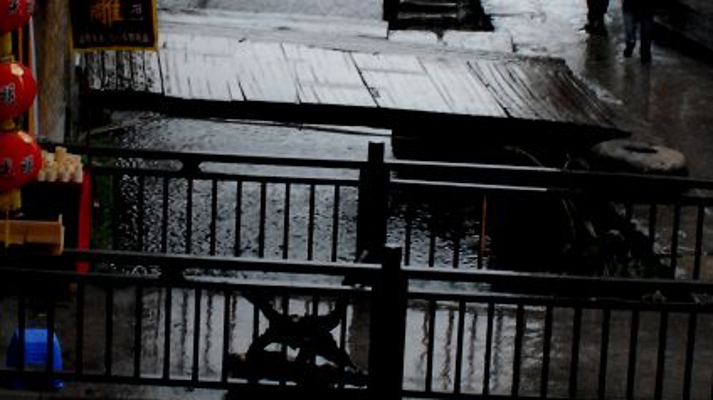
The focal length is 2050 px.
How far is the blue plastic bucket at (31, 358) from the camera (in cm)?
1072.7
